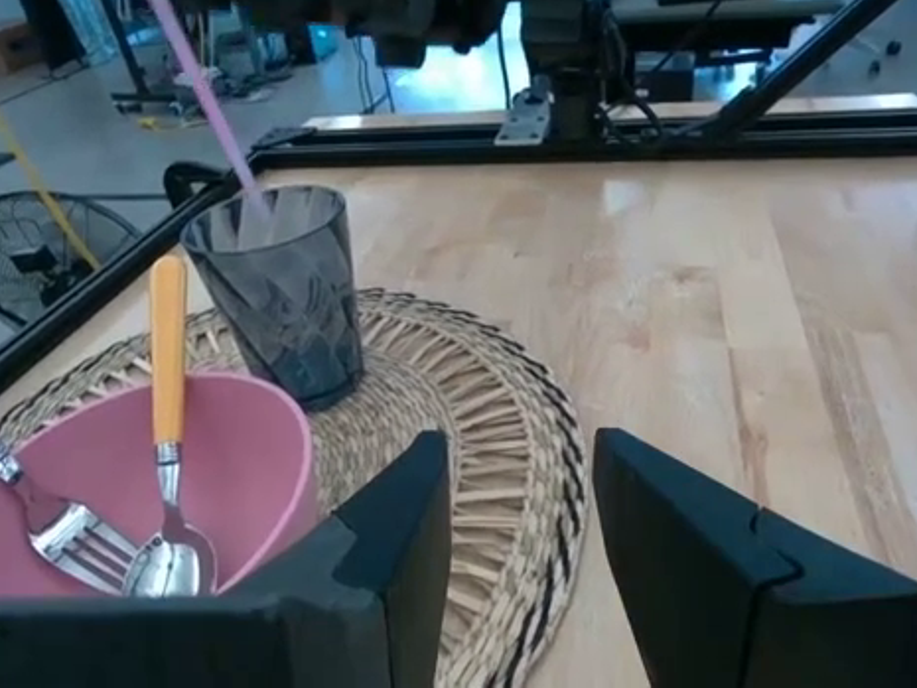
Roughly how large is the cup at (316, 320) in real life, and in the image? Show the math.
Physical span: about 13.0 cm
Edges: (250, 198), (353, 388)
Span in the image = sqrt((353 - 250)^2 + (388 - 198)^2) = 216 px
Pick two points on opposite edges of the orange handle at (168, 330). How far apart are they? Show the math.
Physical span: about 9.1 cm
Edges: (168, 257), (168, 440)
Span in the image = 440 - 257 = 183 px
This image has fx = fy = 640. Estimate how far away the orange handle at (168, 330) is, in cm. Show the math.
Distance from the camera = focal length * physical span / span in the image = 640 * 9.1 / 183 = 31.8 cm
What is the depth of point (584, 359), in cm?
40.5
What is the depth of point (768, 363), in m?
0.383
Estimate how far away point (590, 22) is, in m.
0.578
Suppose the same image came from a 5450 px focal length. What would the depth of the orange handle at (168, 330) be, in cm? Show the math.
Distance from the camera = focal length * physical span / span in the image = 5450 * 9.1 / 183 = 271.0 cm
